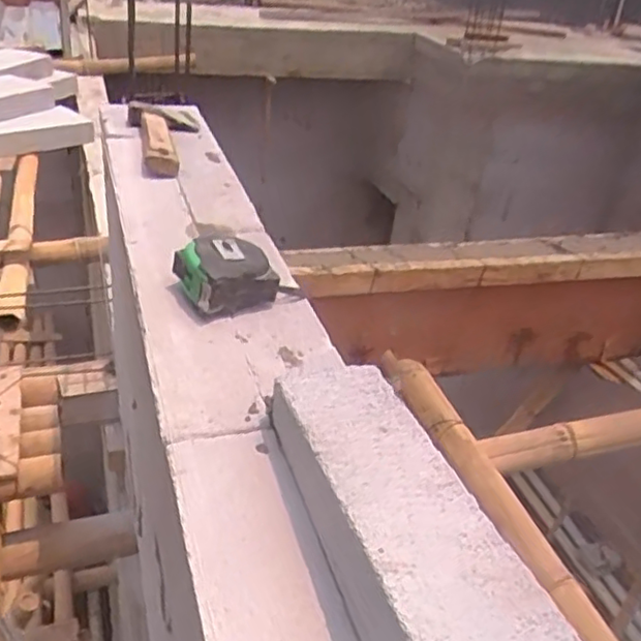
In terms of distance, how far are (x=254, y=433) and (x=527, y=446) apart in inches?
40.57

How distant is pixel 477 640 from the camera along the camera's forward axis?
281mm

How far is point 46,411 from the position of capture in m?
1.061

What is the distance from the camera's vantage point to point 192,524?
1.257 ft

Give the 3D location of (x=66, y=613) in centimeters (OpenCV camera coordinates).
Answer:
(-96.4, 111.4, 257.3)

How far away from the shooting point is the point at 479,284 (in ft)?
5.247

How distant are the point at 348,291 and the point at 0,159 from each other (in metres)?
1.263

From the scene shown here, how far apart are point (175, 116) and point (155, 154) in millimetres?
211

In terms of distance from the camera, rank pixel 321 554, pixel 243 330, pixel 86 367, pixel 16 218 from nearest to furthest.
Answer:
pixel 321 554, pixel 243 330, pixel 86 367, pixel 16 218

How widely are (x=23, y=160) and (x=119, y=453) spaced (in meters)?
1.182

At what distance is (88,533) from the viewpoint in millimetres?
1054

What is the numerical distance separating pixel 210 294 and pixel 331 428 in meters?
0.200

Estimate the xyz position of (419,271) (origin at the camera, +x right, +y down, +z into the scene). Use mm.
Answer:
(227, -113, 1554)

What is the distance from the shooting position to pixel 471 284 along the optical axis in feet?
5.242

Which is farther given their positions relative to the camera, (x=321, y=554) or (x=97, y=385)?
(x=97, y=385)

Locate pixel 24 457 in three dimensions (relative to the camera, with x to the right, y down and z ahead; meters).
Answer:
(-0.423, 0.196, 0.967)

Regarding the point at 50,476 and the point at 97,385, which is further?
the point at 97,385

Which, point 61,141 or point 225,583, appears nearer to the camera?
point 225,583

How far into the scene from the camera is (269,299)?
1.970 feet

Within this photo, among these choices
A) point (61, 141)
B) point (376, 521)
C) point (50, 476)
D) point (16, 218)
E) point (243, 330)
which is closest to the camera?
point (376, 521)

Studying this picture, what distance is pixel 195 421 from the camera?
462mm

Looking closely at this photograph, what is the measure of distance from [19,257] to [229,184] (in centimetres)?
98.7

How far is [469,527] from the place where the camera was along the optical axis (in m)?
0.340
